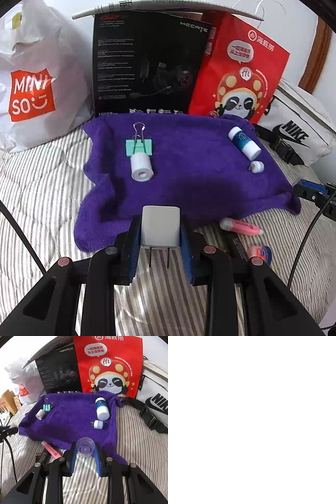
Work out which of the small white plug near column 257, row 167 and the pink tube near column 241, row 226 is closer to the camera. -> pink tube
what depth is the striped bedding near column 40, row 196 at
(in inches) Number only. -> 7.0
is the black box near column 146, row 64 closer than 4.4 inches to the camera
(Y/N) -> N.
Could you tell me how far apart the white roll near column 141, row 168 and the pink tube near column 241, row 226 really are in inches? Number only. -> 6.2
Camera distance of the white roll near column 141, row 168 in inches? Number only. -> 8.1
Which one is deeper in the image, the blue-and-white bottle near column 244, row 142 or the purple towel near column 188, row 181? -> blue-and-white bottle
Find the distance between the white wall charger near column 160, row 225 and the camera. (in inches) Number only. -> 4.0
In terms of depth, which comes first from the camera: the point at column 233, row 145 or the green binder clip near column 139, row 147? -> green binder clip near column 139, row 147
